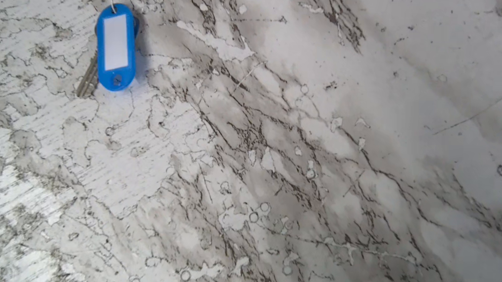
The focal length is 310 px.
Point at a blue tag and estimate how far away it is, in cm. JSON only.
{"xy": [118, 25], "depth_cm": 17.0}
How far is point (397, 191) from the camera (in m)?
0.184
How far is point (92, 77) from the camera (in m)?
0.178
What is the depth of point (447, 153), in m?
0.189
